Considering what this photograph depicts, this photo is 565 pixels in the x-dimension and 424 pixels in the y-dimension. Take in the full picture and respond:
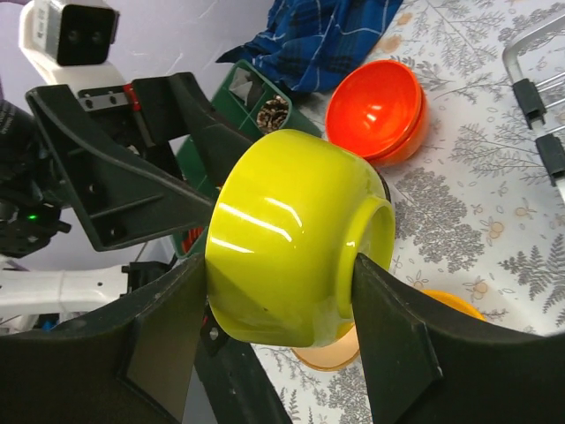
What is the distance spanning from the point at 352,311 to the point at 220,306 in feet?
0.18

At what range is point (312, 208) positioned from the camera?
0.433ft

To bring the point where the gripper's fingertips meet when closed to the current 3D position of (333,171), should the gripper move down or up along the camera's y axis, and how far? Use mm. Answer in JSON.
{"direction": "up", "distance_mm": 37}

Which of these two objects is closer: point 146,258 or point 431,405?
point 431,405

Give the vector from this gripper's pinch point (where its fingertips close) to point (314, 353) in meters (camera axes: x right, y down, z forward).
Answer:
(0.035, 0.128, 0.219)

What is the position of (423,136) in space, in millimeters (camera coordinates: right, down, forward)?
(153, -86, 376)

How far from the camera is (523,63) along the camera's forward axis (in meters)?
0.36

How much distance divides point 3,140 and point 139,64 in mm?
476

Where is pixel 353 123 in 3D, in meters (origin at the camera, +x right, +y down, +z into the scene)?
(0.085, -0.112, 0.418)

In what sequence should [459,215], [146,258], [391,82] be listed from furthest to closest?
[146,258]
[391,82]
[459,215]

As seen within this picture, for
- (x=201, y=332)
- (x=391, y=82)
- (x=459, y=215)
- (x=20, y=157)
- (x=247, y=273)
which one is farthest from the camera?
(x=201, y=332)

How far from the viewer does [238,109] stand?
0.65 meters

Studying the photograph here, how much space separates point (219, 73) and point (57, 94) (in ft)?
1.89

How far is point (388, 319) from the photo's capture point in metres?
0.10

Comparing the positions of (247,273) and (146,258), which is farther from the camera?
(146,258)

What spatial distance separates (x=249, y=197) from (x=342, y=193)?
0.04 m

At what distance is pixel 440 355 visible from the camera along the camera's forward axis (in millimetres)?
65

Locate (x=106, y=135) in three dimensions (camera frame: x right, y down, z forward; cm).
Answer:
(-10.2, -4.6, 19.9)

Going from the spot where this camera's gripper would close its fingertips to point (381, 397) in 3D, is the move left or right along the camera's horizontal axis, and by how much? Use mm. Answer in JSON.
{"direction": "right", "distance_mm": 31}

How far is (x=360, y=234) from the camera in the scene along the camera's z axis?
139 mm

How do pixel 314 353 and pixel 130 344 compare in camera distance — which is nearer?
pixel 130 344

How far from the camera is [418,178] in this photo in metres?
0.40

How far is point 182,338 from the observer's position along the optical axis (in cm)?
10.9

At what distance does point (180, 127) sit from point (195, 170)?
0.39 m

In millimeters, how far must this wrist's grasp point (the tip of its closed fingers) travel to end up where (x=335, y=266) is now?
27

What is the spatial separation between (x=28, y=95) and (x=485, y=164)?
38.4cm

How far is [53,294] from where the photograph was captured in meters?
0.47
